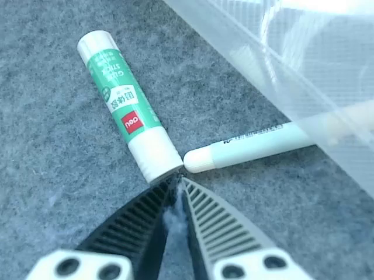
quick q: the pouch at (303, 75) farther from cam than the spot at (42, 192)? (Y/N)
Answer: N
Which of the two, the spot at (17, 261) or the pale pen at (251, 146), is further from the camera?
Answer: the spot at (17, 261)
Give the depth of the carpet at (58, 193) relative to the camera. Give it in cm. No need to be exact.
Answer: roughly 15 centimeters
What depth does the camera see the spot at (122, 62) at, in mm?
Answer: roughly 132 millimeters
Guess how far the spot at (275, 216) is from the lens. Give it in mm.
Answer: roughly 119 millimeters
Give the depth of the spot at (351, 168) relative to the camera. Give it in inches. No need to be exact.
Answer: roughly 4 inches
